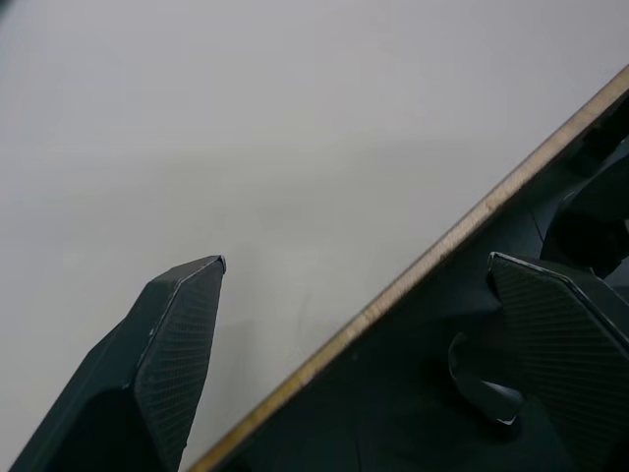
How far is the surface at column 201, row 457 from where the picture was taken in cm?
9.8
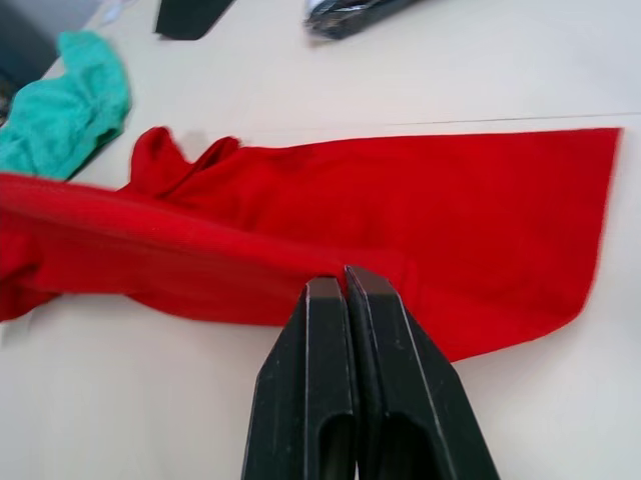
How far is the surface at column 50, row 288 from where the picture was taken in cm?
29.0
